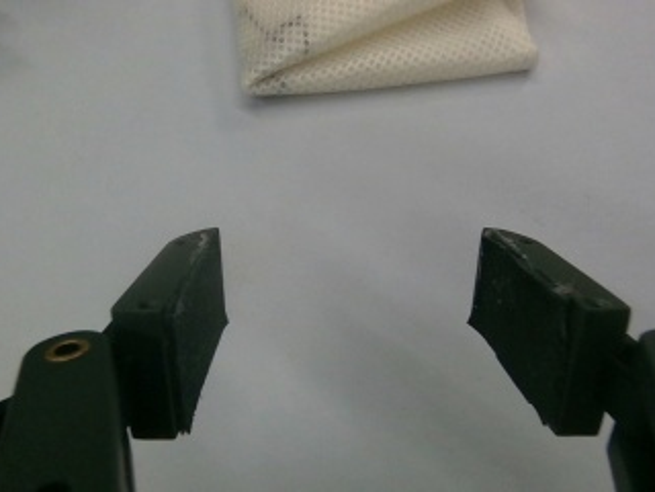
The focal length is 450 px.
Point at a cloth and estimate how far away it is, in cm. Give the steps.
Location: (389, 39)
Edge pixels: (238, 48), (537, 48)
Apparent size = 537 - 238 = 299 px
Actual size ≈ 14.7 cm
Distance = focal length × actual size / apparent size = 450 × 14.7 / 299 = 22.1 cm
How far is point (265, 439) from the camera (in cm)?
14.0
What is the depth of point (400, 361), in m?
0.15
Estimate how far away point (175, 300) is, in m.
0.07
